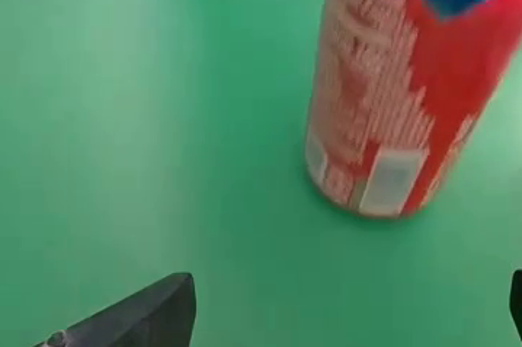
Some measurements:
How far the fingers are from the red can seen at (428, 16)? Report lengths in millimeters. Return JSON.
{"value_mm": 75}
